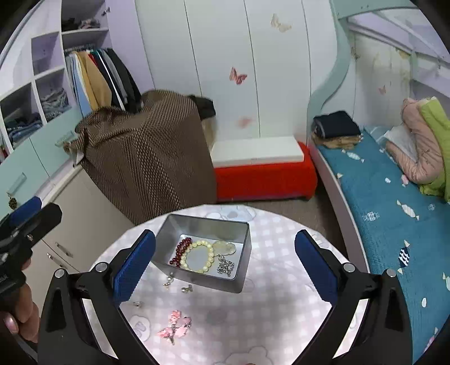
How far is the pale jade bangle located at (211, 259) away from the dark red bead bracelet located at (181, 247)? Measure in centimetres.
6.5 cm.
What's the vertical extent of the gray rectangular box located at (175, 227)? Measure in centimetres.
6.6 cm.
